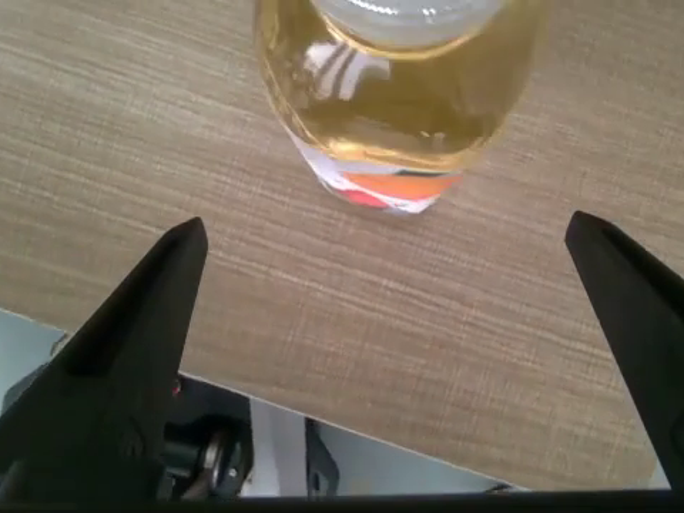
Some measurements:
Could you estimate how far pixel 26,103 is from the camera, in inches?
It's about 8.9 inches away.
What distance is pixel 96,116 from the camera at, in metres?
That's 0.223 metres.
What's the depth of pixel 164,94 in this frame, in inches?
Close to 8.7 inches.
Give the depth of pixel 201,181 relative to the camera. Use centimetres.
I'd estimate 21.9 centimetres.
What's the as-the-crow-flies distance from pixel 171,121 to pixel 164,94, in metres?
About 0.014 metres.
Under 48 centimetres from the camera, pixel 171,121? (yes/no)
yes
